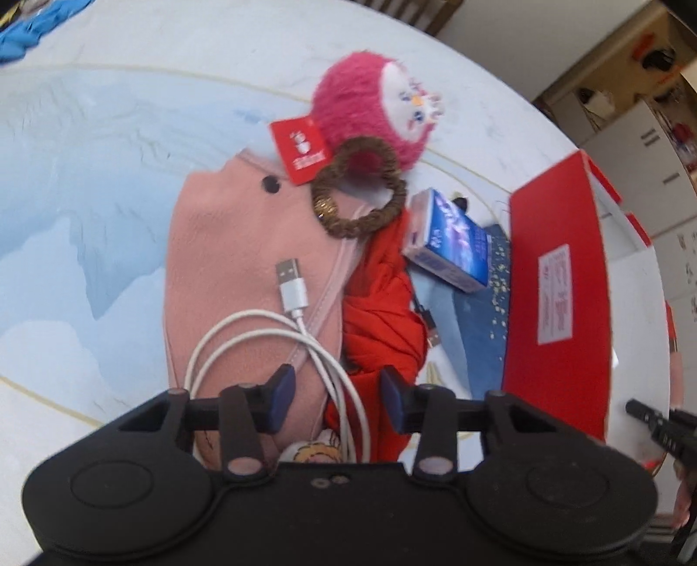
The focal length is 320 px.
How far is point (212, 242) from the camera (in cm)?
16.9
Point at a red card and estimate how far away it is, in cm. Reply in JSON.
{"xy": [299, 140], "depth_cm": 19.6}
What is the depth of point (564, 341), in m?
0.19
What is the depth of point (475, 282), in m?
0.23
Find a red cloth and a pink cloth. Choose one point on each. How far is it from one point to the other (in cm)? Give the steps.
Red cloth: pixel (383, 333), depth ≈ 17.2 cm
Pink cloth: pixel (231, 230), depth ≈ 17.0 cm
Offset in the image plane ≈ 10.1 cm
Depth offset = 17.2 - 17.0 = 0.2 cm
Total distance = √(offset in the image plane² + depth offset²) = √(10.1² + 0.2²) = 10.1 cm
